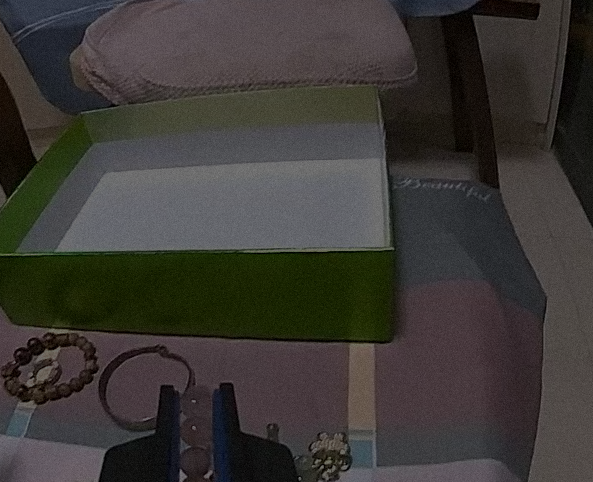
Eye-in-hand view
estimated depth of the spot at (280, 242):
38 centimetres.
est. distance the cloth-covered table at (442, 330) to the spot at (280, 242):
14 centimetres.
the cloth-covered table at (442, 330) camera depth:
30 centimetres.
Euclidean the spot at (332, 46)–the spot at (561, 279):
70 centimetres.
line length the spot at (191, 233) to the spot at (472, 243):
21 centimetres.
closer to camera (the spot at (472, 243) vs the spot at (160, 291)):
The spot at (160, 291).
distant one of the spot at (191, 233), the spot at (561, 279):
The spot at (561, 279).
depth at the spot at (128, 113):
44 centimetres.
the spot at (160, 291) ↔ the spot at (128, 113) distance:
22 centimetres.
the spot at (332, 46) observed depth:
48 centimetres.
